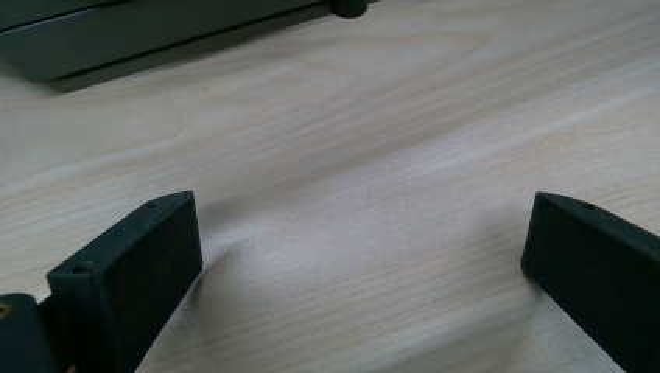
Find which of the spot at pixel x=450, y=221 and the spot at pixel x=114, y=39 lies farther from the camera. Farther: the spot at pixel x=114, y=39
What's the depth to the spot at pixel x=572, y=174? Maybe 151 mm.
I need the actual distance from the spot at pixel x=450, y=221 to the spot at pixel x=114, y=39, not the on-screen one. ~190 mm
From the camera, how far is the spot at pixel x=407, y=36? About 196 mm from the camera.
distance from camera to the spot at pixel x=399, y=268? I'd say 134 mm.
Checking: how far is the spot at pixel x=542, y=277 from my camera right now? Approximately 96 mm.
